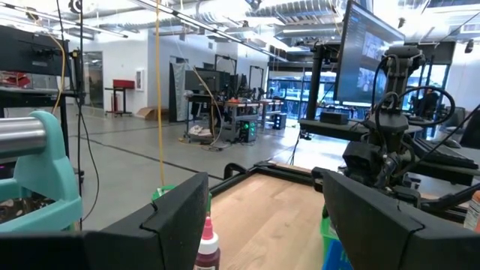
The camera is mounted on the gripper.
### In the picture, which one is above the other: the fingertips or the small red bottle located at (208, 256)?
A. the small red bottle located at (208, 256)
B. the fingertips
B

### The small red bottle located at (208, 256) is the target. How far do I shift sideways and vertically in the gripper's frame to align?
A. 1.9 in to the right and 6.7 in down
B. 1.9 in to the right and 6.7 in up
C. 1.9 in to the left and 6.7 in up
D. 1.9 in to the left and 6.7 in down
D

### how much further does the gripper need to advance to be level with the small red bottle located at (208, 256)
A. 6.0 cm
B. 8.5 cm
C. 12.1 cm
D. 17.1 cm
C

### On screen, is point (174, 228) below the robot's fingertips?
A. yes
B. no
A

